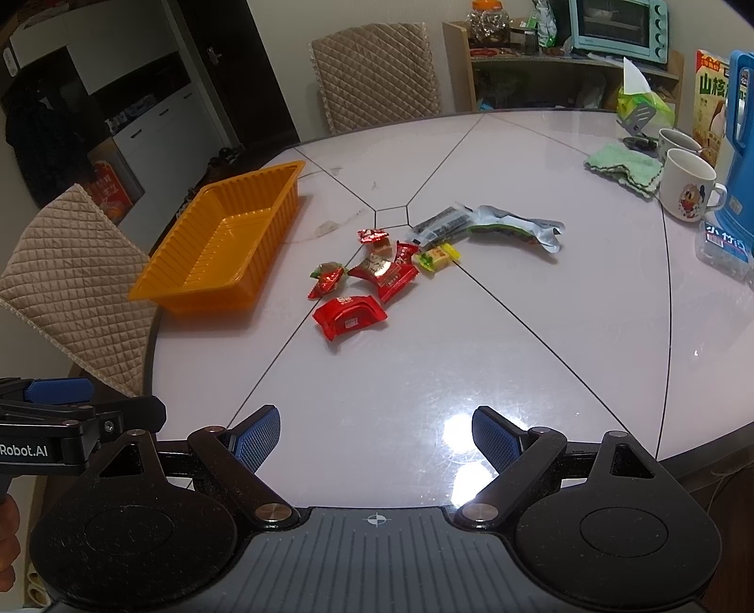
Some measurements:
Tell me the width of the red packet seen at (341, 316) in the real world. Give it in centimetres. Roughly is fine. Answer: 3 centimetres
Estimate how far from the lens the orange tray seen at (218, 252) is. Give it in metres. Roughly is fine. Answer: 0.52 metres
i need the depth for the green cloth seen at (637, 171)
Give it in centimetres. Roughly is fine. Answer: 39 centimetres
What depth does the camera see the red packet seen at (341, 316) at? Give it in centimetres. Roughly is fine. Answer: 34 centimetres
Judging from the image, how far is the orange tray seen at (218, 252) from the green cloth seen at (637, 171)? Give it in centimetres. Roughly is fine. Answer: 68 centimetres
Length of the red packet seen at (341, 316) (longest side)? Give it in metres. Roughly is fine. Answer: 0.06 metres
